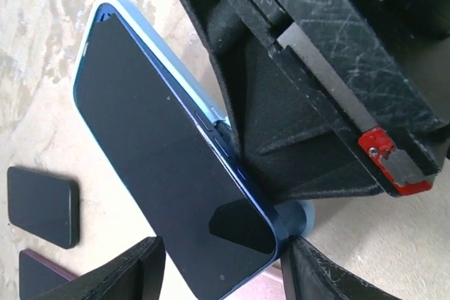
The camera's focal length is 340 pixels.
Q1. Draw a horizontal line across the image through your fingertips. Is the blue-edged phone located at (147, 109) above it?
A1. Yes

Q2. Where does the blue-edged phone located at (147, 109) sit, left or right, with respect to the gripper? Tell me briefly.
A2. Left!

